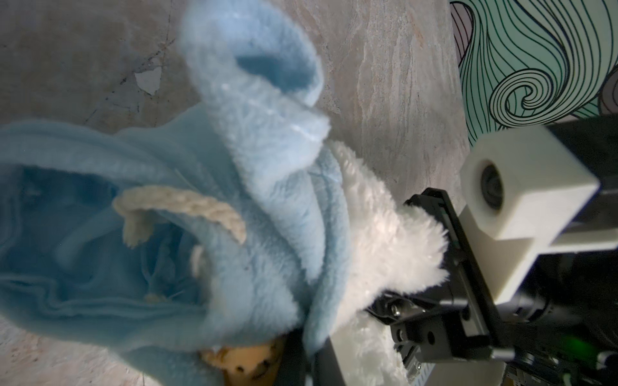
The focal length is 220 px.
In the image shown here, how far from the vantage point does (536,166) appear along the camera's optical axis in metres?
0.072

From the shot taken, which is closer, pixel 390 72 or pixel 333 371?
pixel 333 371

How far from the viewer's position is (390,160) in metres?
0.325

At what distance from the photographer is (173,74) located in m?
0.165

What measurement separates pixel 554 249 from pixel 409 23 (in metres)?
0.392

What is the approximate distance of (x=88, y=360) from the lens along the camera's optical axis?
140mm

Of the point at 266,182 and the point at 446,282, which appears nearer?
the point at 266,182

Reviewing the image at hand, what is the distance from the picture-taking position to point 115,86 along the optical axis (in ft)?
0.478

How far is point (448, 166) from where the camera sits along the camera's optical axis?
43.9cm

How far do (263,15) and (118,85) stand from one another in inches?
5.92

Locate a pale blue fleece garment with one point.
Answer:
[267,200]

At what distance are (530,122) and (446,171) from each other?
23.2 centimetres

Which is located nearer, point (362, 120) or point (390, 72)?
point (362, 120)

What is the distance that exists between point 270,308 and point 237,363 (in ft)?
0.063

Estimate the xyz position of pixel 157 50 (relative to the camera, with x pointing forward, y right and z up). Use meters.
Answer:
(0.159, -0.107, 0.101)

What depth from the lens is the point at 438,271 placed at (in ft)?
0.377

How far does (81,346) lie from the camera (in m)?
0.139

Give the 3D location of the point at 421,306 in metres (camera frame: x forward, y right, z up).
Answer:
(0.121, 0.066, -0.056)
